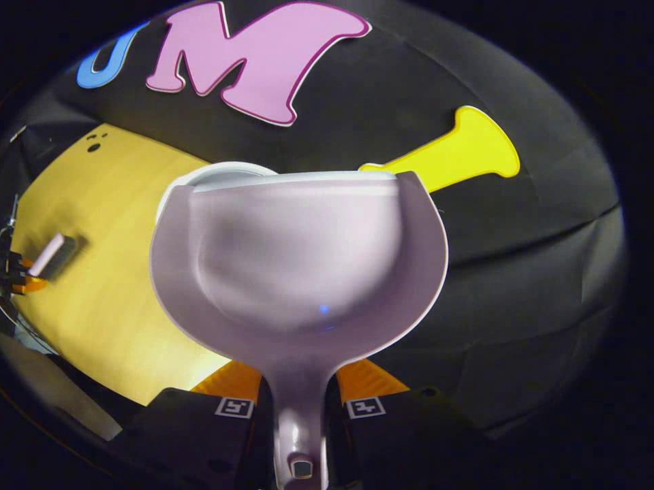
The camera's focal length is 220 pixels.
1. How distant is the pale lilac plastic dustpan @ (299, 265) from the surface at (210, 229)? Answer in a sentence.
Measured point to point, the surface at (210, 229) and the pale lilac plastic dustpan @ (299, 265) are 8.1 cm apart.
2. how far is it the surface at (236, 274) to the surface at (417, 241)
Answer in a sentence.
Between the surface at (236, 274) and the surface at (417, 241), the distance is 13.9 cm.
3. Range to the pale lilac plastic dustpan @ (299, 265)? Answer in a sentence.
The pale lilac plastic dustpan @ (299, 265) is at a depth of 16.0 cm.
